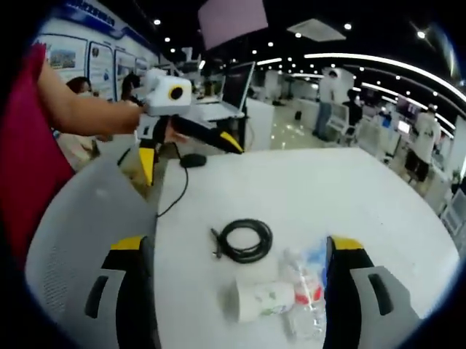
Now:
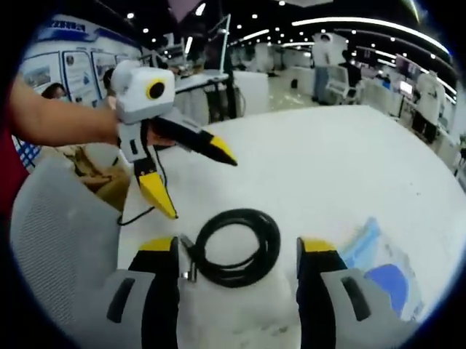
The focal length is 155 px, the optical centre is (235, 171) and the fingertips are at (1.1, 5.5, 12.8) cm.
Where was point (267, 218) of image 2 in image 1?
[266, 226]
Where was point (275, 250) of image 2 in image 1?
[268, 245]
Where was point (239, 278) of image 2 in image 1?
[247, 258]
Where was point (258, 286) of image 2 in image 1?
[258, 265]
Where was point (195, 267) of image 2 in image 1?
[221, 249]
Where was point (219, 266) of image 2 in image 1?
[235, 250]
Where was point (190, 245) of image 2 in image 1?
[218, 235]
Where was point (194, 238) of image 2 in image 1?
[219, 231]
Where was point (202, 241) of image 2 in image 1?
[225, 234]
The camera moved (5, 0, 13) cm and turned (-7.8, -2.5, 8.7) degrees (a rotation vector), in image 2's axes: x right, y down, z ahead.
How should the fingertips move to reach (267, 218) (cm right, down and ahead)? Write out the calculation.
In image 1: (266, 226)
Lens distortion: too large to triangulate
Depth ≈ 19.7 cm
Right of the camera ≈ 4.2 cm
Down from the camera ≈ 6.2 cm
Offset = (right, down, depth) - fingertips = (4.2, 6.2, 19.7) - (1.1, 5.5, 12.8) = (3.1, 0.7, 6.9) cm
Would closing now pinch that exact spot? no
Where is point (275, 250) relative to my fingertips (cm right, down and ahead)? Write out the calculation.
In image 1: (268, 245)
Lens distortion: significant, but it mostly cancels in the depth
Without the rotation = (268, 245) rotated by (7.8, 2.5, -8.7) degrees = (282, 215)
Shift in y = 215 - 250 = -35 px
Pixels from centre = 215 - 171 = 44 px
Depth = (focal length · move down - pixels from centre · move ahead) / shift = (155 · 0 - 44 · 13) / (-35) = (0 - 572) / (-35) = -572 / (-35) = 16.3 cm
Right of the camera ≈ 4.7 cm
Down from the camera ≈ 9.5 cm
Offset = (right, down, depth) - fingertips = (4.7, 9.5, 16.3) - (1.1, 5.5, 12.8) = (3.6, 4.0, 3.5) cm
Would closing now pinch that exact spot? no
